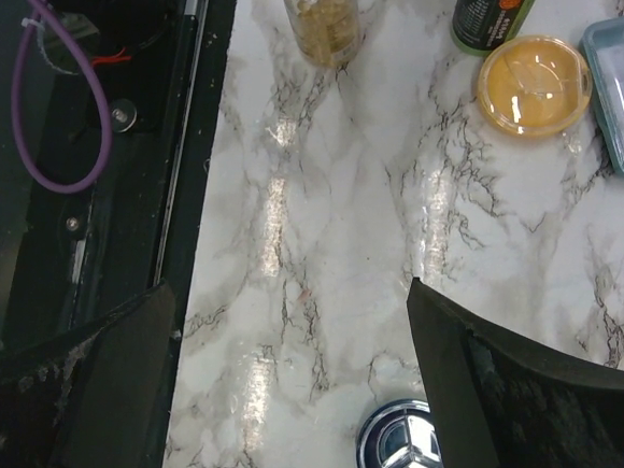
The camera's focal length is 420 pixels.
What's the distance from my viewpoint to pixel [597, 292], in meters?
0.289m
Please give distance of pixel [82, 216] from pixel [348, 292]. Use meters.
0.233m
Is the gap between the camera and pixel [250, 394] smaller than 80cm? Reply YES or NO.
YES
